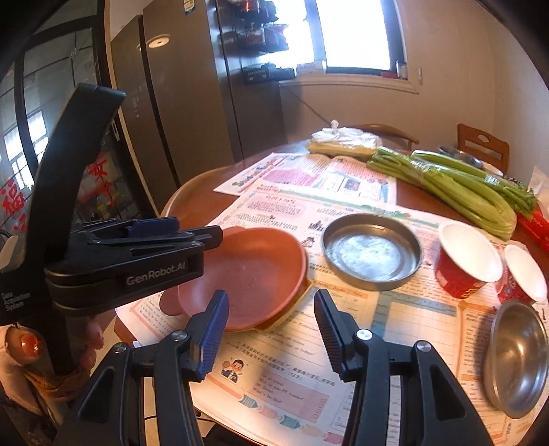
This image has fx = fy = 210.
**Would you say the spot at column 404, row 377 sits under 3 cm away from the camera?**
No

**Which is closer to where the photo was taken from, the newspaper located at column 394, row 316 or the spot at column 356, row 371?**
The spot at column 356, row 371

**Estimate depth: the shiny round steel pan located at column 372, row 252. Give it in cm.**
26.0 cm

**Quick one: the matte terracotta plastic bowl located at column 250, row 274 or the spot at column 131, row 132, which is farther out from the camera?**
The spot at column 131, row 132

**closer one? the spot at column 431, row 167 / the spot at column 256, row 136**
The spot at column 431, row 167

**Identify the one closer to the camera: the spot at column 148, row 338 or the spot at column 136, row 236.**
The spot at column 136, row 236

